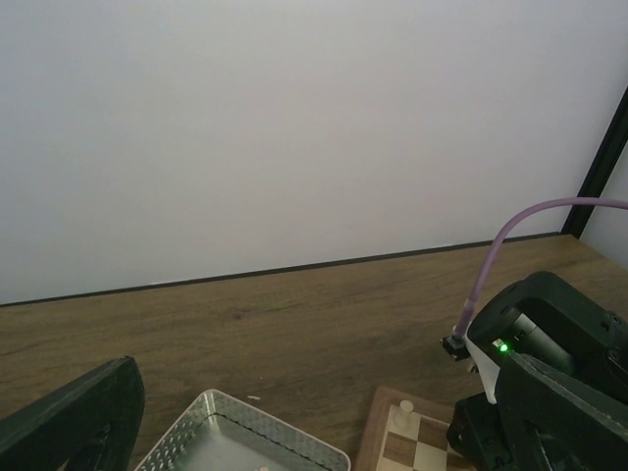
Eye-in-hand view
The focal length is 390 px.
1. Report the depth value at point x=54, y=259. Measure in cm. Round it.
59 centimetres
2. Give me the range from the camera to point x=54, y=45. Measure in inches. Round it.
18 inches
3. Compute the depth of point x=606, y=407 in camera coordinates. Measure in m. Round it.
0.06 metres
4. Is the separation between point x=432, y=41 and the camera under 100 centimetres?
Yes
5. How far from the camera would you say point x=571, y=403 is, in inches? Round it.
3 inches
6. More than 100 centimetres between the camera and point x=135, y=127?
No
